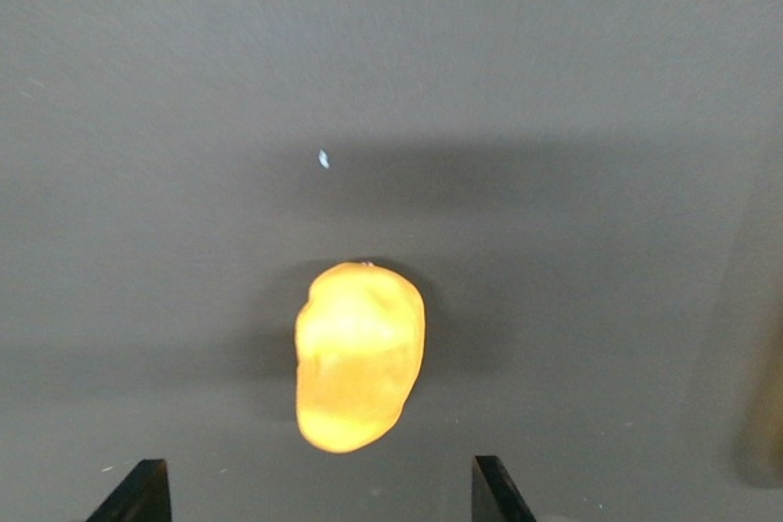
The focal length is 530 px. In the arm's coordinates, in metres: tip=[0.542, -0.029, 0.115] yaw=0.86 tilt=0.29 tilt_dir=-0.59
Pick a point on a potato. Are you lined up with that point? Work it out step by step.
Potato: at (359, 356)
Going straight down, the gripper lands at: (324, 384)
Offset right in the picture: about 0.015 m
Offset up in the picture: about 0.013 m
Picture right, in the arm's axes = (cos(yaw), sin(yaw)) = (cos(0.86), sin(0.86)) = (0.652, 0.758)
Picture up, in the arm's axes = (-sin(yaw), cos(yaw)) = (-0.758, 0.652)
Move = offset right * picture right + offset up * picture up = 0.015 * (0.652, 0.758) + 0.013 * (-0.758, 0.652) = (0.000, 0.020) m
New position = tip + move = (0.542, -0.029) + (0.000, 0.020) = (0.542, -0.009) m
Length of the move = sqrt(0.000^2 + 0.020^2) = 0.02000 m
Lined up (within 0.02 m)? 0.02000 >= 0.02, so no
